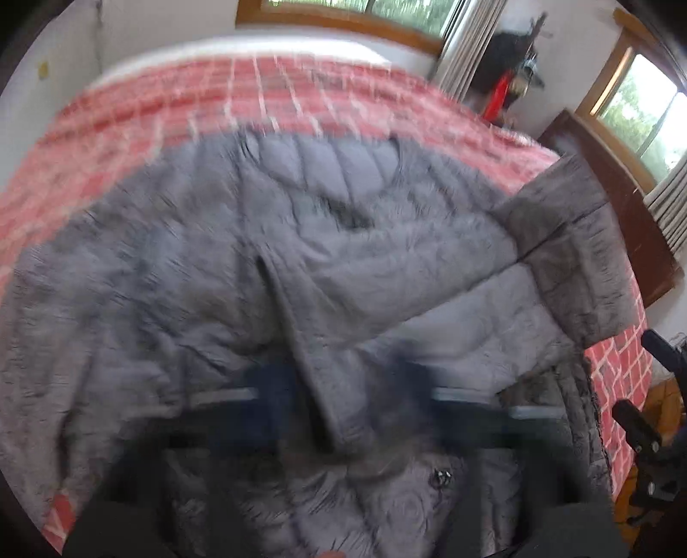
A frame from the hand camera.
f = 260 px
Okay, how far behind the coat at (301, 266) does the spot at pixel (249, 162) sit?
The spot at pixel (249, 162) sits 6.5 centimetres further back.
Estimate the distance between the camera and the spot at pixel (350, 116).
The camera is 30.4 centimetres from the spot at pixel (350, 116).
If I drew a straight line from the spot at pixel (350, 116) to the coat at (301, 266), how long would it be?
My estimate is 27.7 centimetres.
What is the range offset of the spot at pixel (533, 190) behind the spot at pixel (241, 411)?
7.5 centimetres behind.
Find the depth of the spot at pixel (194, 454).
About 9.0 centimetres.
